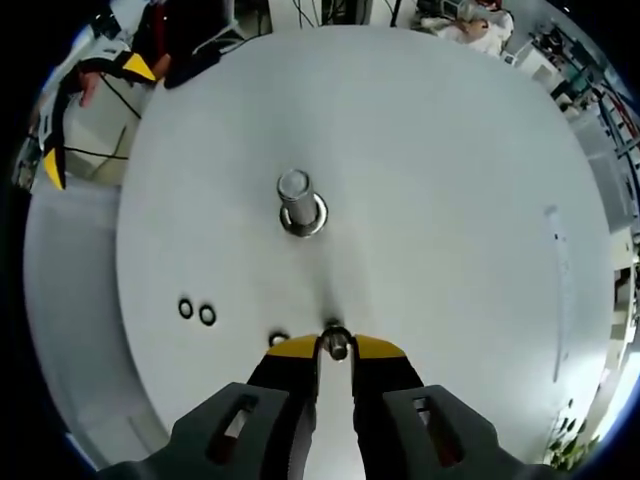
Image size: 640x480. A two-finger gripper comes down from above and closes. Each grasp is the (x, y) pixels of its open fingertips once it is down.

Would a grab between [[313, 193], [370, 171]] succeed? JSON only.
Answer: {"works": false, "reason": "finger_hits_object"}

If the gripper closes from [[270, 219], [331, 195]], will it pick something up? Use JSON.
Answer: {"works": true}

